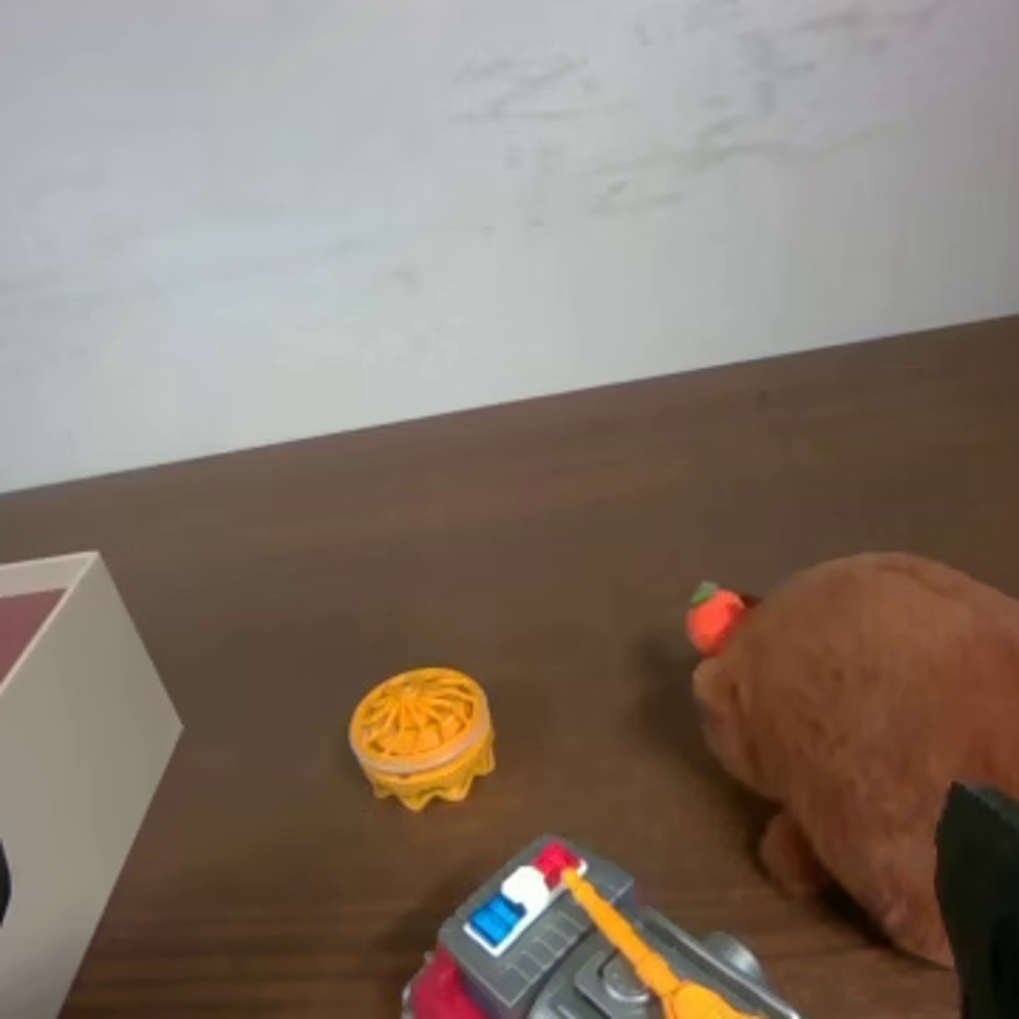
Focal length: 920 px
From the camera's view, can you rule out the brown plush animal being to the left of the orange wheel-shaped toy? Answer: yes
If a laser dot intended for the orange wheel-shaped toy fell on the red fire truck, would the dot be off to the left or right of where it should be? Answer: right
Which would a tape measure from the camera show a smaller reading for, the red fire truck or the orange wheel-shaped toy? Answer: the red fire truck
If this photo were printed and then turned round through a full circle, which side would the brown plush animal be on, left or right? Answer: right
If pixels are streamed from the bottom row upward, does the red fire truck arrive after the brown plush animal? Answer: no
